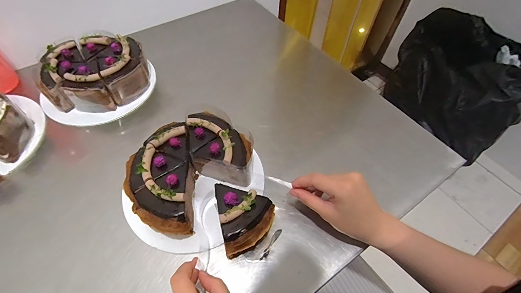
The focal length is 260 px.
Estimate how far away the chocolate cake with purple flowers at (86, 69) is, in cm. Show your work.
Endpoints: (38, 73), (148, 73)
Physical size ≈ 21.1 cm
Size in pixels = 148 − 38 = 110 px
Depth = focal length × physical size ÷ size in pixels = 260 × 21.1 ÷ 110 = 49.9 cm
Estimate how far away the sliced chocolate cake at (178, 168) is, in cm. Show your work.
Endpoints: (136, 215), (236, 129)
Physical size ≈ 19.2 cm
Size in pixels = √((236 − 136)² + (215 − 129)²) = 132 px
Depth = focal length × physical size ÷ size in pixels = 260 × 19.2 ÷ 132 = 37.8 cm
